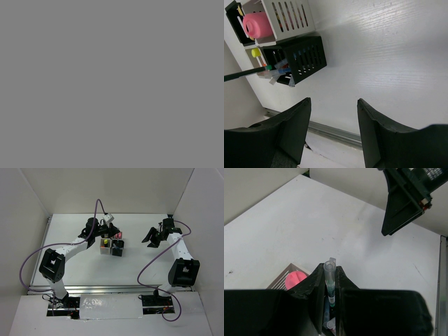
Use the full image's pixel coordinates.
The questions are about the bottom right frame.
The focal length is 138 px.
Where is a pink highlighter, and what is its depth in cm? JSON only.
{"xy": [294, 279], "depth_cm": 24.7}
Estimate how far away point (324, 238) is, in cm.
47.4
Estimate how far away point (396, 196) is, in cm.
24.9
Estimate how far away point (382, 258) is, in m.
0.463
